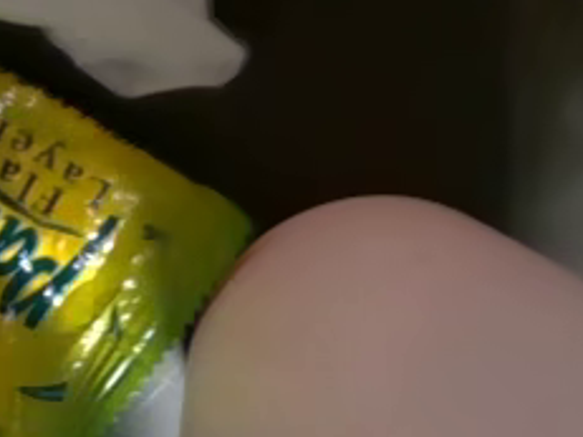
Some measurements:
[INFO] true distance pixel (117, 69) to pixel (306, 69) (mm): 28
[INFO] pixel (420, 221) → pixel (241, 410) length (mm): 46
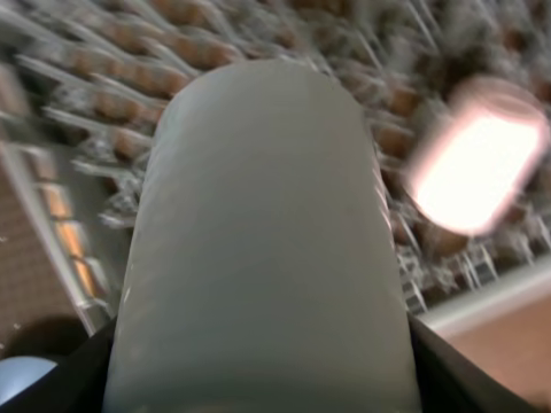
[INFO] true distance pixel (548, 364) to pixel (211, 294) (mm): 400
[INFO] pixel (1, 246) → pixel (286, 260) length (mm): 487
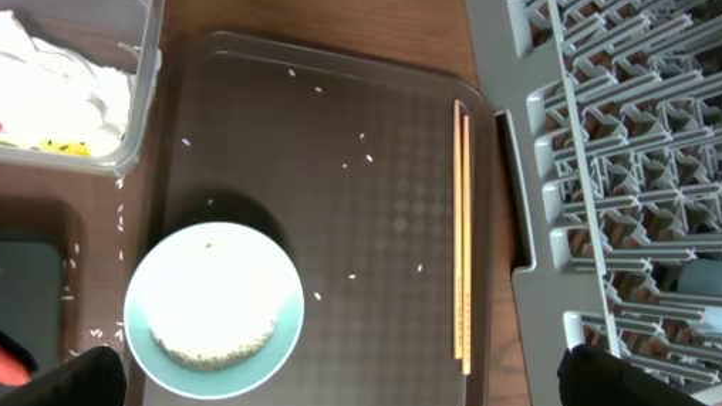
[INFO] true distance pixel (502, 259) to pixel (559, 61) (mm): 183
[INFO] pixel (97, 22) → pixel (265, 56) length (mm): 128
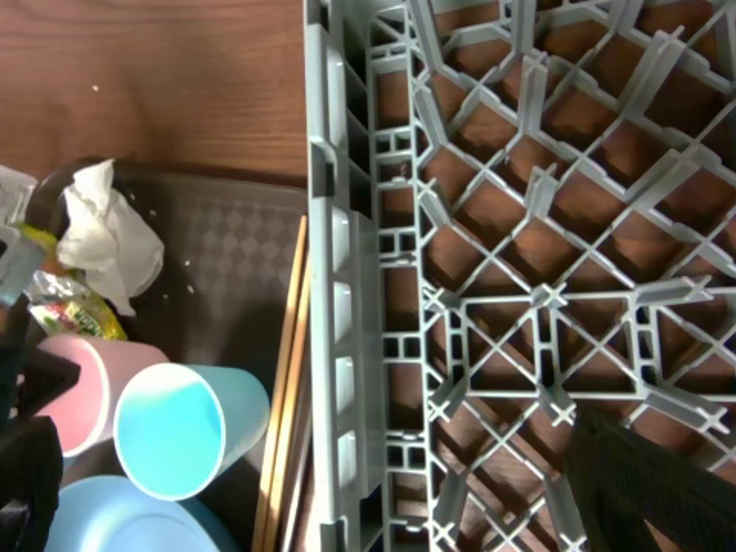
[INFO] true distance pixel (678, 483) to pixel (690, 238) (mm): 254
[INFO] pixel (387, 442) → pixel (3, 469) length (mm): 261
